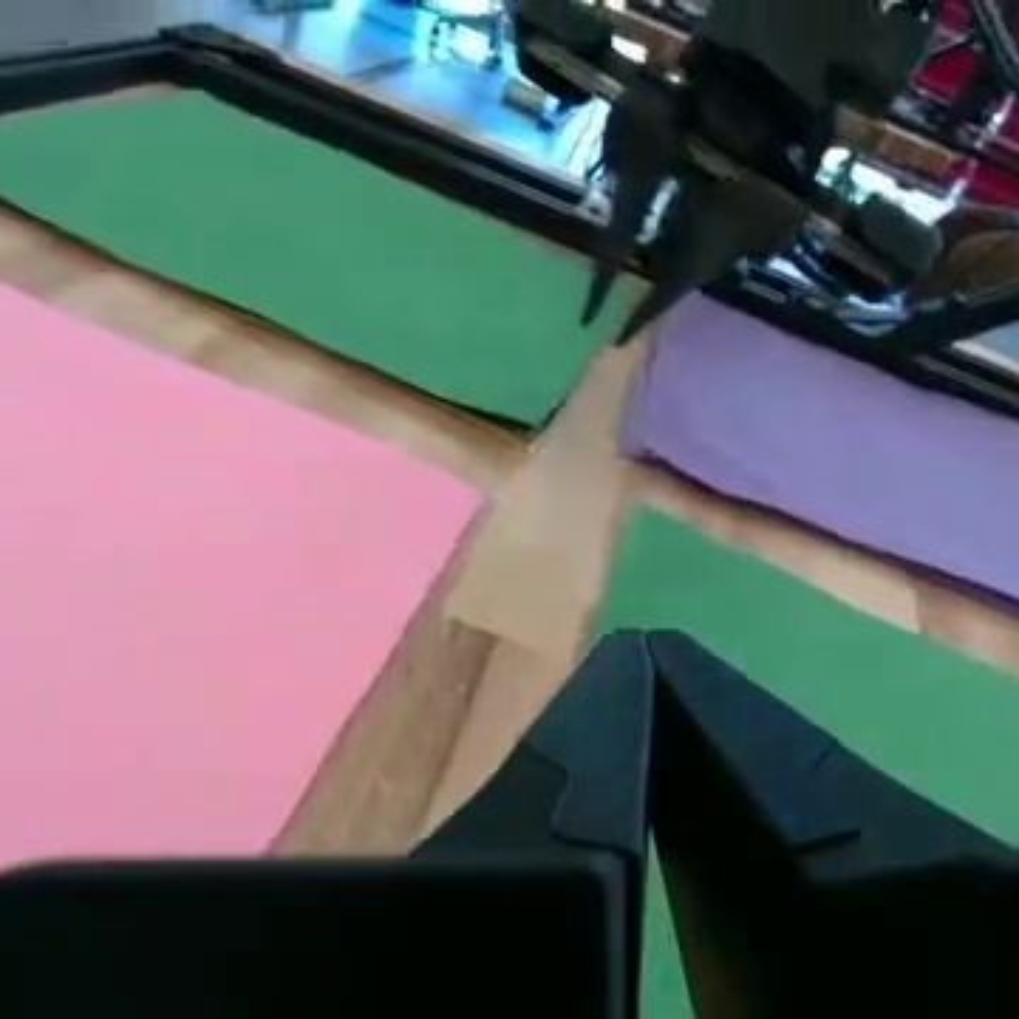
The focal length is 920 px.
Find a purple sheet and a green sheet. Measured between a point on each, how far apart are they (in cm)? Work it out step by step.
Purple sheet: pixel (921, 476), depth ≈ 47.3 cm
Green sheet: pixel (216, 199), depth ≈ 45.5 cm
Gap in the image plane ≈ 38.4 cm
Depth gap = 47.3 − 45.5 = 1.8 cm
Total distance = √(gap in the image plane² + depth gap²) = √(38.4² + 1.8²) = 38.4 cm
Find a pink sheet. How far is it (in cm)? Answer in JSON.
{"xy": [46, 570], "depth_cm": 24.4}
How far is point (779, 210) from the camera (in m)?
0.339
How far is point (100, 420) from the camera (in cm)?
30.0
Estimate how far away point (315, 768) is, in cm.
22.5
